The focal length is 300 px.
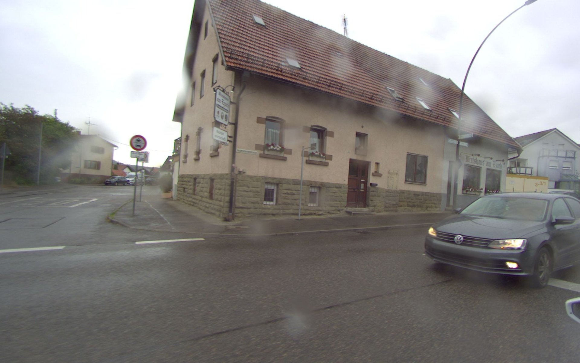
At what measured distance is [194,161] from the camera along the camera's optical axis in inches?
600

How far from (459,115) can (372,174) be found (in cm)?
616

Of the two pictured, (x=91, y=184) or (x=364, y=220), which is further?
(x=91, y=184)

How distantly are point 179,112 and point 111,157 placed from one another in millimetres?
42089

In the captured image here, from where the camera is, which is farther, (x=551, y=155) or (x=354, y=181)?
(x=551, y=155)

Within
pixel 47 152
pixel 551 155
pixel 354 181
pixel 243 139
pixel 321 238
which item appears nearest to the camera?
pixel 243 139

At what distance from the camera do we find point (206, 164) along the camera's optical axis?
516 inches

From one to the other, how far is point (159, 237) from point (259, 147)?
16.9 ft

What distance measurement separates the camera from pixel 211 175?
39.6ft

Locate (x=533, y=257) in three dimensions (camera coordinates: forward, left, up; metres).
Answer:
(4.53, -3.68, -1.08)

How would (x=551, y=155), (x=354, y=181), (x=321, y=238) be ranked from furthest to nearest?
(x=551, y=155) → (x=354, y=181) → (x=321, y=238)

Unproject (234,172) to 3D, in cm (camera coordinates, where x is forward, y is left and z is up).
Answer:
(1106, 215, 40)

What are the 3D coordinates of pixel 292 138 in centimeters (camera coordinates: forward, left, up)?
(1228, -3, 177)

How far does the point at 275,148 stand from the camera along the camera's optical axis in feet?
38.6

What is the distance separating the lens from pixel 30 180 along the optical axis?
28141 millimetres

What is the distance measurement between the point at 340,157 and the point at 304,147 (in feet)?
6.86

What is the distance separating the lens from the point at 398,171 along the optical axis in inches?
615

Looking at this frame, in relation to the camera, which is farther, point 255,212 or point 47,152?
point 47,152

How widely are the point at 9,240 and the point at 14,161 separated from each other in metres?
29.0

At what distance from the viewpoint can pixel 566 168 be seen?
145 ft

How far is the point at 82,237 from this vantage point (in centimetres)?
734

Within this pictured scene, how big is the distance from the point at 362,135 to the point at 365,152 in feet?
6.43

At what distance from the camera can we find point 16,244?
657 cm
